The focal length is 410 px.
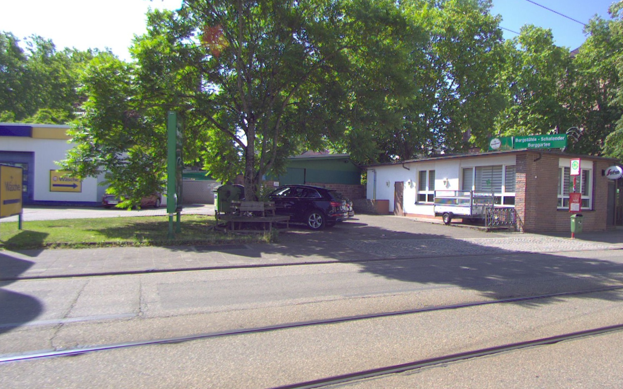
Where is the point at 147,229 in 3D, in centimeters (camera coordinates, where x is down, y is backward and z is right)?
(93, -1137, -448)

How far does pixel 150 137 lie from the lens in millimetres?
14773

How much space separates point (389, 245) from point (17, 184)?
9967 mm

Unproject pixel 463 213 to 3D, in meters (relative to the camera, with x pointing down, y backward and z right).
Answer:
(0.94, -20.37, 7.64)

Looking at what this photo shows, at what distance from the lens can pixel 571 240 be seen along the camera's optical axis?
556 inches

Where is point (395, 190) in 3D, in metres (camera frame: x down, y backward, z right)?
(-0.23, -25.60, 5.30)

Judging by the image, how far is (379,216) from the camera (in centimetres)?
2004

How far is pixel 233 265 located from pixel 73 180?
2041 centimetres

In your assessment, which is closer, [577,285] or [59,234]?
[577,285]

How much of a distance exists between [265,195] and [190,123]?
5510 mm

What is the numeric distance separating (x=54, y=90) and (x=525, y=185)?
48.6 metres

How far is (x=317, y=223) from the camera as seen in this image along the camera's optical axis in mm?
15379

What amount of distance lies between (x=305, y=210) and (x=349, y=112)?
401 centimetres

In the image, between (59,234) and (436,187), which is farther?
(436,187)

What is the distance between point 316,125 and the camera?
16.5 m

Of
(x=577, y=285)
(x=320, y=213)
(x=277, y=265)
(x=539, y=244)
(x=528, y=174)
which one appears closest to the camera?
(x=577, y=285)

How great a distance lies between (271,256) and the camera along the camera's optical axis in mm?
8908

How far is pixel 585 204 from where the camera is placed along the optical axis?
19.4 metres

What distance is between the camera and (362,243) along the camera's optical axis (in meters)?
11.5

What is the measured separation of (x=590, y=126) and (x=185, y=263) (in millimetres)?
54739

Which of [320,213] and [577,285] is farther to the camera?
[320,213]

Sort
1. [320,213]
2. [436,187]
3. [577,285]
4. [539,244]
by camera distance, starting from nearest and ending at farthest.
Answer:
[577,285] < [539,244] < [320,213] < [436,187]

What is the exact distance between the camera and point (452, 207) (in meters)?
18.8
